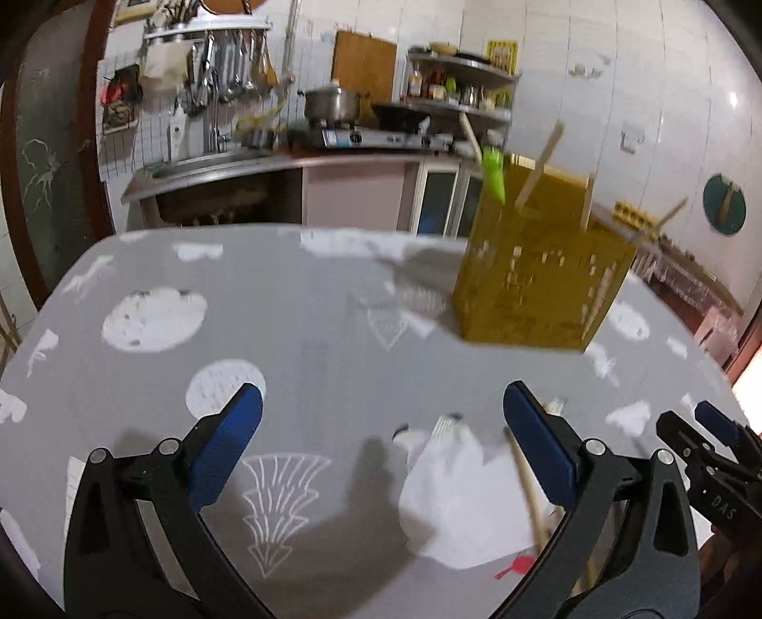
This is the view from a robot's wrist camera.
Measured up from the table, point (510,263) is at 82 millimeters.
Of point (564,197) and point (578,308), point (578,308) is lower.
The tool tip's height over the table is 69 millimeters.
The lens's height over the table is 176 millimeters.
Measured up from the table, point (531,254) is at 94 millimeters.
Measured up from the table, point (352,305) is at 0 millimeters.
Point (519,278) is 71 millimeters above the table.
